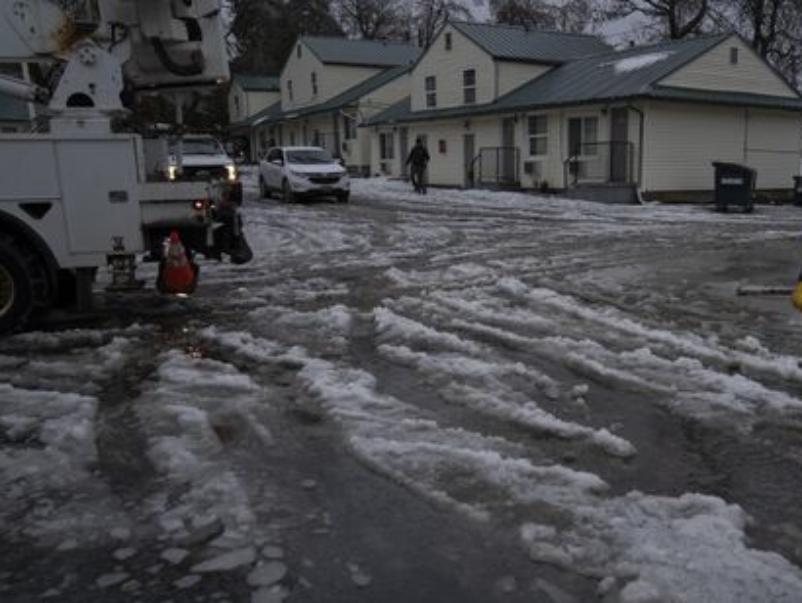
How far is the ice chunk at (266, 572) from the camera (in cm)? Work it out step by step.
Edges: (246, 578), (287, 570)
Real span ≈ 16.5 cm
Span in the image = √((287 − 246)² + (578 − 570)²) = 42 px
Focal length ≈ 880 px
Depth = focal length × real span ÷ span in the image = 880 × 16.5 ÷ 42 = 345.7 cm
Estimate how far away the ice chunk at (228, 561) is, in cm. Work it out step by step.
Edges: (191, 571), (256, 550)
Real span ≈ 28.0 cm
Span in the image = √((256 − 191)² + (571 − 550)²) = 68 px
Depth = focal length × real span ÷ span in the image = 880 × 28.0 ÷ 68 = 362.4 cm
